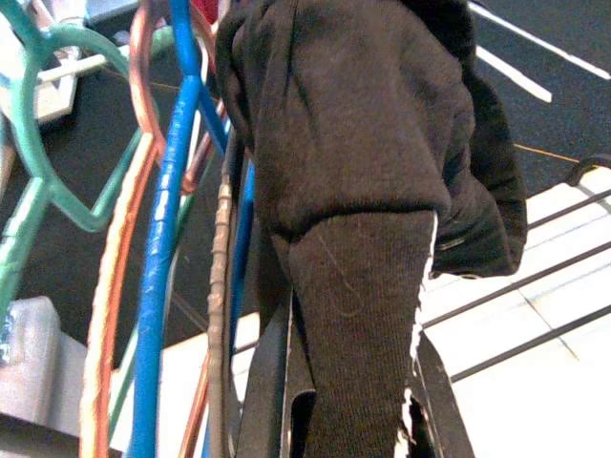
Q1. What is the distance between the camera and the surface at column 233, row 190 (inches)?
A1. The surface at column 233, row 190 appears at a camera distance of 4.5 inches.

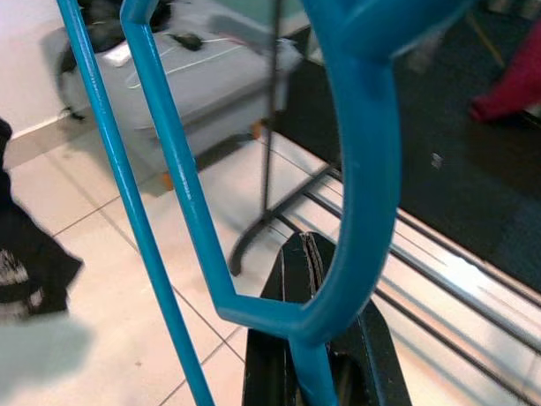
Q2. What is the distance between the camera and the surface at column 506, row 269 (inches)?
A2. The surface at column 506, row 269 appears at a camera distance of 40.6 inches.

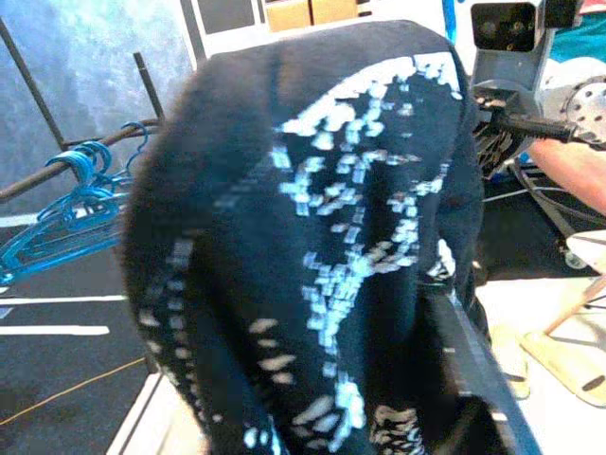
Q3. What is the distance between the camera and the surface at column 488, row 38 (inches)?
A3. The surface at column 488, row 38 appears at a camera distance of 9.9 inches.

